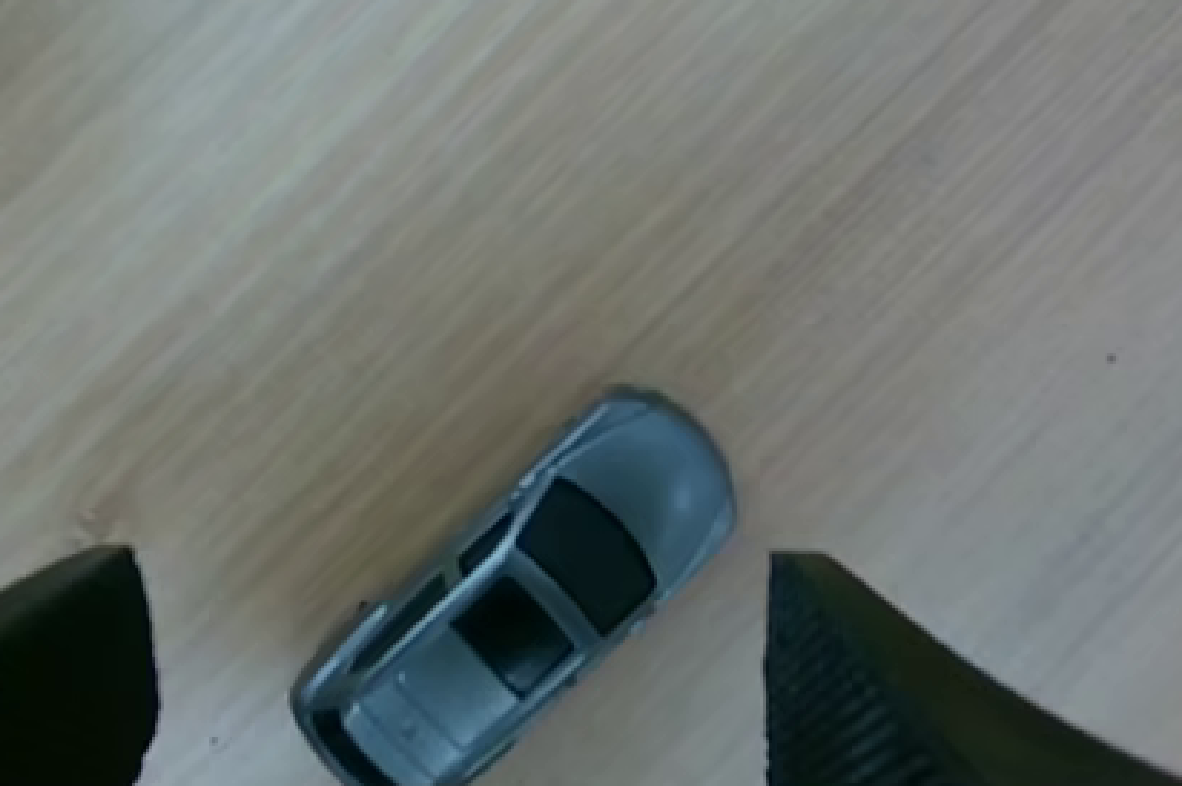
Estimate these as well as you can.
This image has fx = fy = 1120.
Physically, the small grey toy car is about 2.6 in in length.
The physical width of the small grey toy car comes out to 0.9 in.
